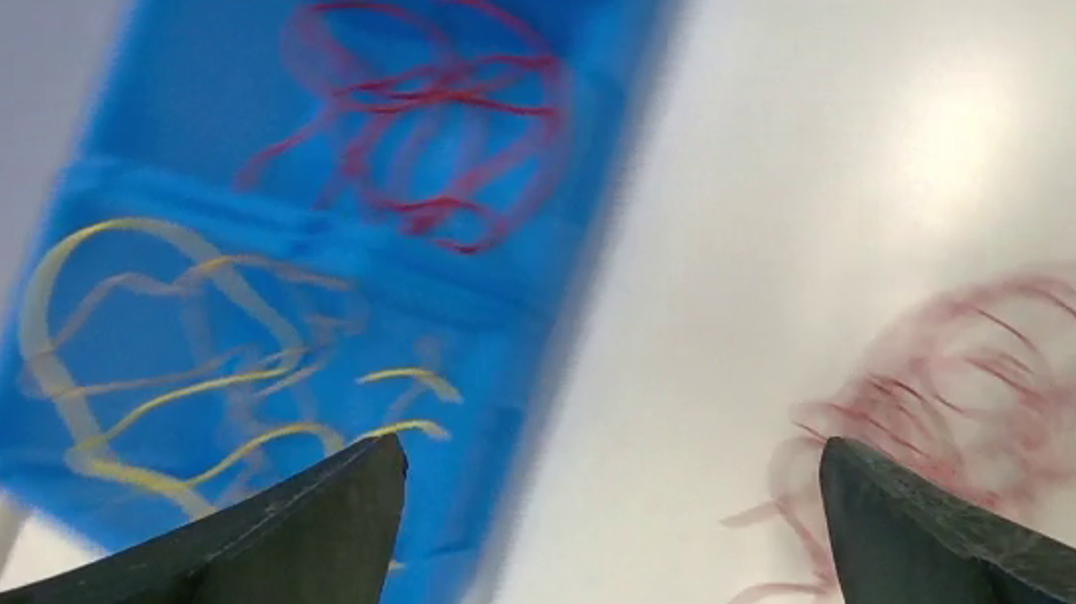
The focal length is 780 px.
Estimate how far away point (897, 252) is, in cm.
32.5
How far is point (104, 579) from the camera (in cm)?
8.2
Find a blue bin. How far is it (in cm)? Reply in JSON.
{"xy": [178, 379], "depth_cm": 43.5}
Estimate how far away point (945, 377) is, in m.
0.309
